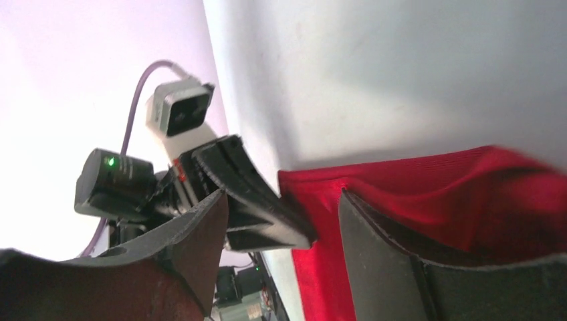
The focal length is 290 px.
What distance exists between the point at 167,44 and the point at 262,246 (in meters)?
0.708

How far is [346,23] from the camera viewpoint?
12.8 centimetres

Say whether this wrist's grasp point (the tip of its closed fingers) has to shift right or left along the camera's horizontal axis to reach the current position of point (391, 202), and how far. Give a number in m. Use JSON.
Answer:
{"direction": "right", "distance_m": 0.046}

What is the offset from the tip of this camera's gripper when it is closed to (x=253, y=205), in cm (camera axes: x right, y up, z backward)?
(-2.6, -2.0, -8.9)

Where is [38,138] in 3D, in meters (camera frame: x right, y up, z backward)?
(-0.641, 0.059, -0.738)

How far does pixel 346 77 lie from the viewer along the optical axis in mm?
139

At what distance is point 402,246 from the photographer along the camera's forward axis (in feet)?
0.256

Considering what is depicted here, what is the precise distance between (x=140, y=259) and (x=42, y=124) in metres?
0.902

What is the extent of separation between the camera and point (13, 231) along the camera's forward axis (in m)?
0.782

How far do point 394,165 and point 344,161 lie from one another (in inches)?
1.87

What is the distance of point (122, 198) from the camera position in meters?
0.273

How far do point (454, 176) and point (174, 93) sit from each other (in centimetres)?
20.8

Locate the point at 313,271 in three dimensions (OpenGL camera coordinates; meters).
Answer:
(0.023, -0.091, -0.237)

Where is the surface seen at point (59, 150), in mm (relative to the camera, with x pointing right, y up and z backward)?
(-607, 27, -763)

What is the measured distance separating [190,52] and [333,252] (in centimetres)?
74.8

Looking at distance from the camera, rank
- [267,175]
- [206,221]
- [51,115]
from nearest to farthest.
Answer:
[206,221], [267,175], [51,115]

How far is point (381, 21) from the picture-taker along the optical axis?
0.347 ft

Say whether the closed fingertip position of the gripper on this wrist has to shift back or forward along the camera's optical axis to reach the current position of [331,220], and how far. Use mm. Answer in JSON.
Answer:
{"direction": "forward", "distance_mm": 46}

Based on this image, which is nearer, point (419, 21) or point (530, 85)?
point (530, 85)

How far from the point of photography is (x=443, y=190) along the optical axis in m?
0.094

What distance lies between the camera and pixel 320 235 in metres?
0.225

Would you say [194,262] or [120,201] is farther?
[120,201]

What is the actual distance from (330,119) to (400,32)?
7.2 cm

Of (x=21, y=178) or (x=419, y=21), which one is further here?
(x=21, y=178)

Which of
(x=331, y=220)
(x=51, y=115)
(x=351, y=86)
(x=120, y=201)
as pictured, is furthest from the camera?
(x=51, y=115)

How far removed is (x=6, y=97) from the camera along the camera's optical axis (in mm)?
692

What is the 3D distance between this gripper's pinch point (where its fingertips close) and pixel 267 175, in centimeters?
25.5
